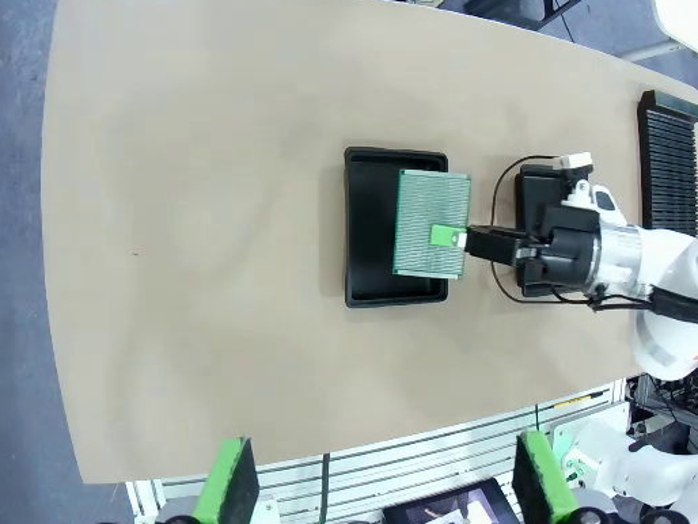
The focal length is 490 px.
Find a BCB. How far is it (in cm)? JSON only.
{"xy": [431, 221], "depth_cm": 54.3}
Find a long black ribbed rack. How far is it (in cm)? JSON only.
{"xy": [668, 154], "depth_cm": 79.6}
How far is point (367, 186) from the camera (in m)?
0.593
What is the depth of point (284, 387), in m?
0.587
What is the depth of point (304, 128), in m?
0.552
